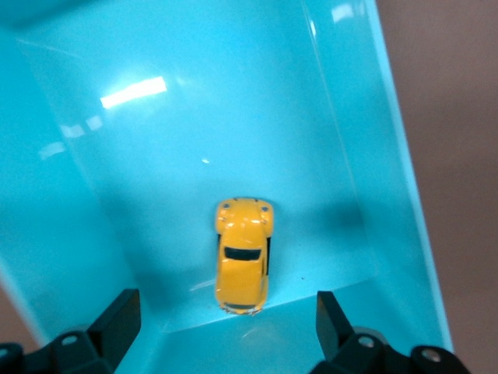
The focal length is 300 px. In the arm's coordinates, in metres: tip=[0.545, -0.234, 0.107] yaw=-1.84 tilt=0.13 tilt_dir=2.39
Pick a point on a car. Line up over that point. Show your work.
Car: pixel (244, 220)
Going straight down, the gripper lands at: (242, 241)
Error right in the image ≈ 0.002 m
Error up in the image ≈ 0.015 m
Image right, in the arm's axes = (cos(yaw), sin(yaw)) = (cos(-1.84), sin(-1.84)) = (-0.266, -0.964)
Image up, in the arm's axes = (-sin(yaw), cos(yaw)) = (0.964, -0.266)
Move = error right × image right + error up × image up = 0.002 × (-0.266, -0.964) + 0.015 × (0.964, -0.266) = (0.014, -0.006) m
New position = tip + move = (0.545, -0.234) + (0.014, -0.006) = (0.559, -0.240) m
Length of the move = √(0.014² + (-0.006)²) = 0.015 m
Already lined up (within 0.02 m)? 0.015 < 0.02, so yes
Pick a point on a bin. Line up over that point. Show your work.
Bin: pixel (148, 112)
Going straight down, the gripper lands at: (242, 241)
Error right in the image ≈ -0.077 m
Error up in the image ≈ 0.100 m
Image right, in the arm's axes = (cos(yaw), sin(yaw)) = (cos(-1.84), sin(-1.84)) = (-0.266, -0.964)
Image up, in the arm's axes = (-sin(yaw), cos(yaw)) = (0.964, -0.266)
Move = error right × image right + error up × image up = -0.077 × (-0.266, -0.964) + 0.100 × (0.964, -0.266) = (0.117, 0.048) m
New position = tip + move = (0.545, -0.234) + (0.117, 0.048) = (0.662, -0.186) m
Length of the move = √(0.117² + 0.048²) = 0.126 m
Already lined up (within 0.02 m)? 0.126 ≥ 0.02, so no
